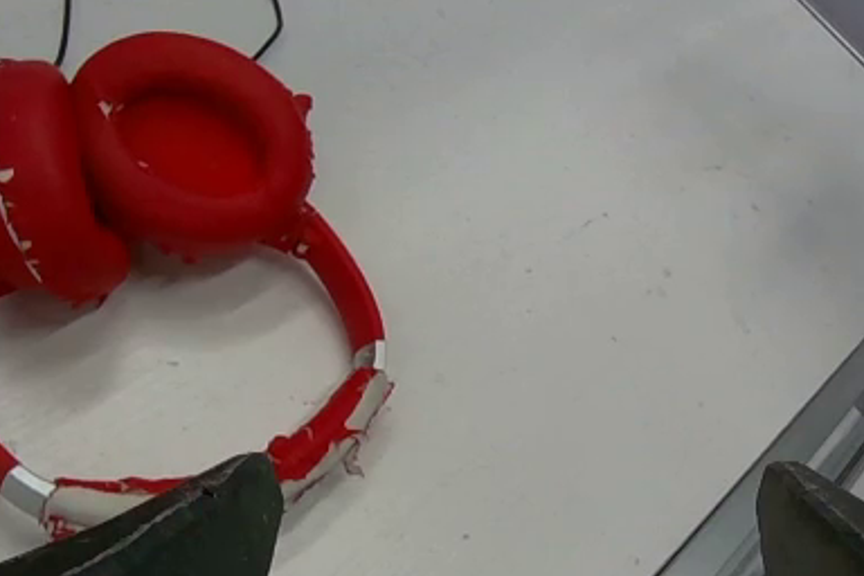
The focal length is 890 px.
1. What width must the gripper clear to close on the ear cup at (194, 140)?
roughly 8.2 cm
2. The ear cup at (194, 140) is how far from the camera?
roughly 34.0 cm
